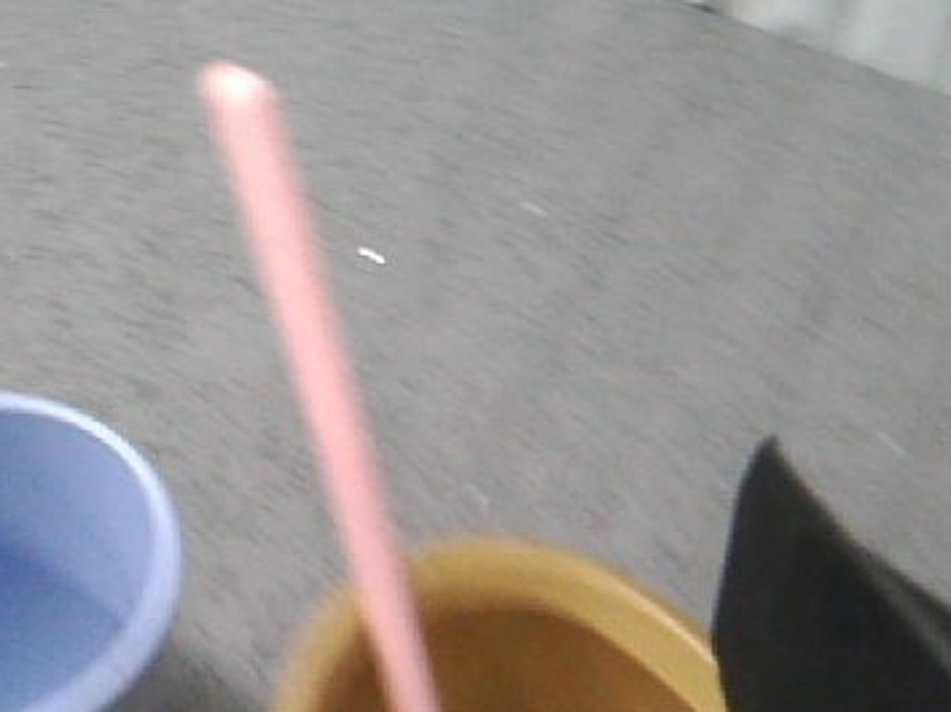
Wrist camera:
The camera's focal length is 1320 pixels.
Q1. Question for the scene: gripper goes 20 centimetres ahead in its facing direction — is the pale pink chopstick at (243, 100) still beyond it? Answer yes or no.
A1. no

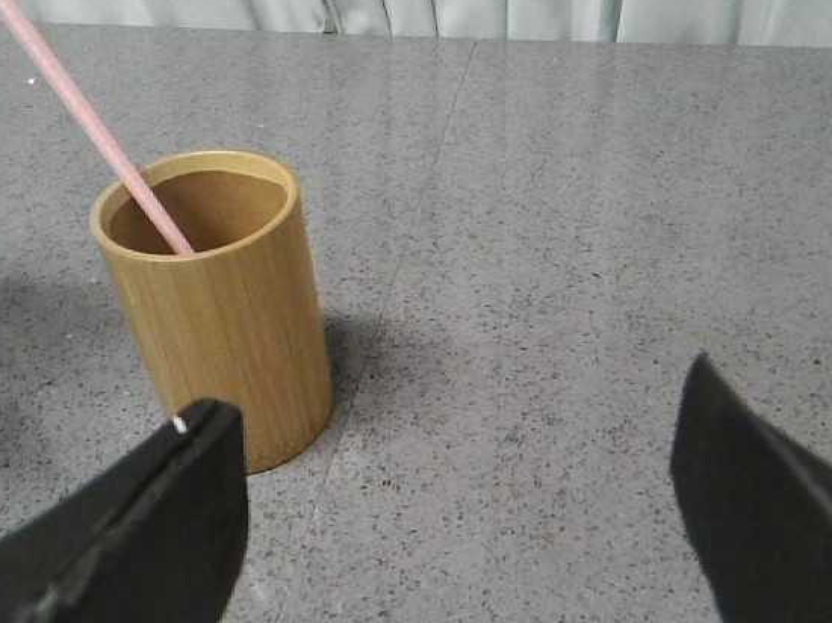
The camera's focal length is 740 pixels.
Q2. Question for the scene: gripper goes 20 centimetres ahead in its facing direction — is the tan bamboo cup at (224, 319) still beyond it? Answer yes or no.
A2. no

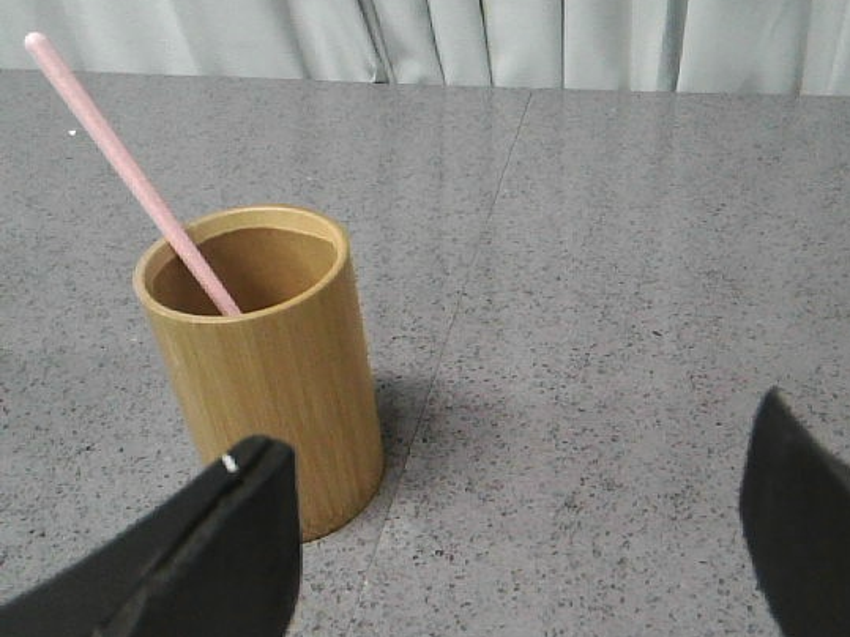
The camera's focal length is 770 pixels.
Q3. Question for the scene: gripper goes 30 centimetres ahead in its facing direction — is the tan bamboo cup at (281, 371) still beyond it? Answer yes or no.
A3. no

